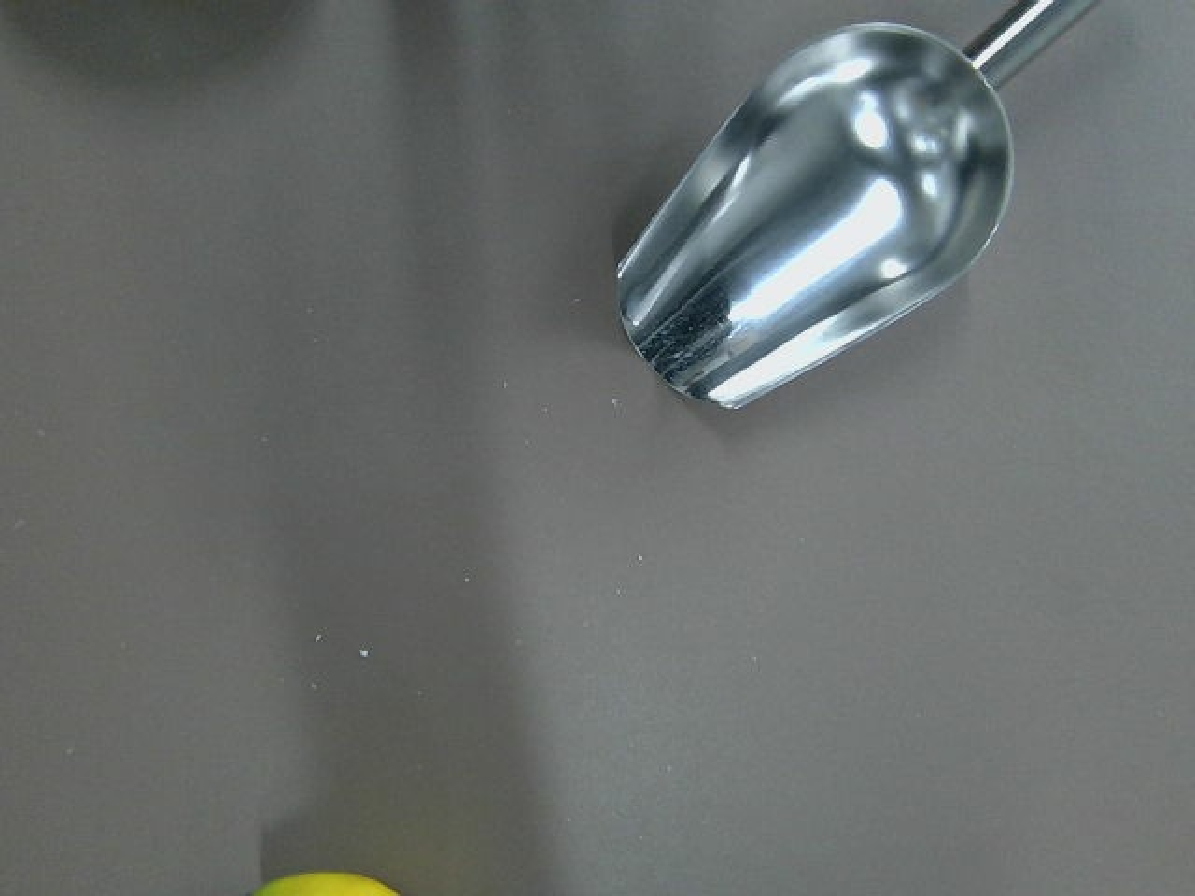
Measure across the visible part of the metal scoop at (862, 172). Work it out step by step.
True size ~ 9.8 cm
Edge pixels: (769, 79), (963, 273)
Apparent size = sqrt((963 - 769)**2 + (273 - 79)**2) = 274 px
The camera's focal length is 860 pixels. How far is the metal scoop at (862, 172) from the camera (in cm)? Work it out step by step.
Distance from the camera = focal length * true size / apparent size = 860 * 9.8 / 274 = 30.8 cm
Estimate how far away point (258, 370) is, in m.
0.343
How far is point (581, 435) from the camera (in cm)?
34.3
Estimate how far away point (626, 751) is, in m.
0.351
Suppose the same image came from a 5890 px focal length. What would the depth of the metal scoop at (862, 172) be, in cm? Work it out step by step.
Distance from the camera = focal length * true size / apparent size = 5890 * 9.8 / 274 = 210.7 cm
